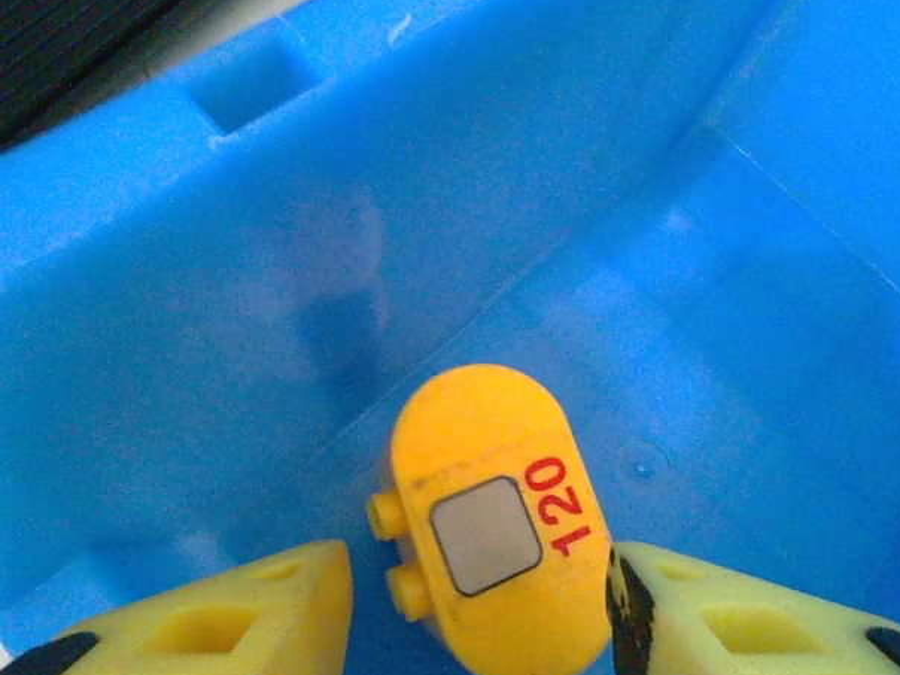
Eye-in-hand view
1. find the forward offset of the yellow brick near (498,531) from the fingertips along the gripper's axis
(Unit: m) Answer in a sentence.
The forward distance from the fingertips along the approach axis to the yellow brick near (498,531) is 0.018 m.
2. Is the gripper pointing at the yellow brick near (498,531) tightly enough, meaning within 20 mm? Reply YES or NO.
YES.
